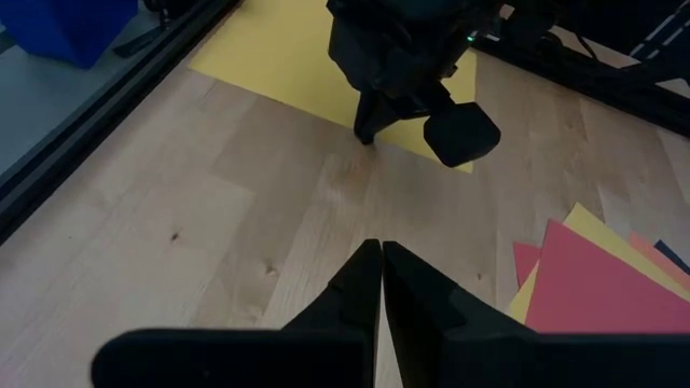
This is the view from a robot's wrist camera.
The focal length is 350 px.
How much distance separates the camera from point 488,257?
311 millimetres.
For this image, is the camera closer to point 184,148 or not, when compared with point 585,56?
Yes.
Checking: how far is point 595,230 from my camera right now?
363 millimetres.
